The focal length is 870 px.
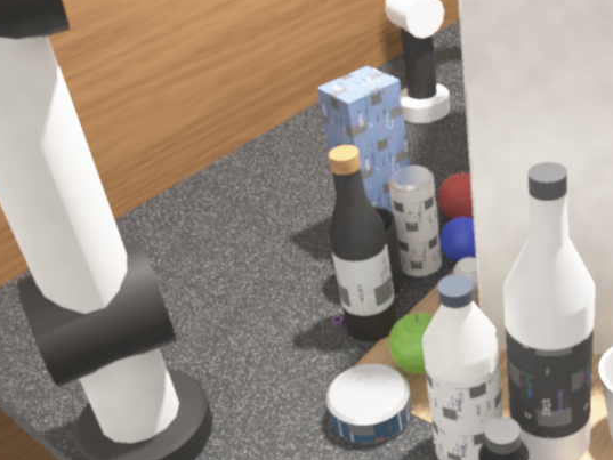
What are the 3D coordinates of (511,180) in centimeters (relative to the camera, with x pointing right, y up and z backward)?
(19.4, 4.7, -81.0)

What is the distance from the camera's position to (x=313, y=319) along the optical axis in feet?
3.399

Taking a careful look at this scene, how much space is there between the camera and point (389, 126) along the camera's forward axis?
3.432 ft

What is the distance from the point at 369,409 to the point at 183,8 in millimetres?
694

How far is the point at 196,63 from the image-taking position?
132.0 centimetres

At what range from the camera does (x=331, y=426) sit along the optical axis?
889mm

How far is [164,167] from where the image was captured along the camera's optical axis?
1338mm

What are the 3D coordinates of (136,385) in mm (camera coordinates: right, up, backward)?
(-161, -148, -838)

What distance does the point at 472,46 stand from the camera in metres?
0.744

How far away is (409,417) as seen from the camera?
869 mm

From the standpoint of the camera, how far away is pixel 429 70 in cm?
136.0

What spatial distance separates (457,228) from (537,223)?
1.218 feet

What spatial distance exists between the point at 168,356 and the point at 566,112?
0.538 metres
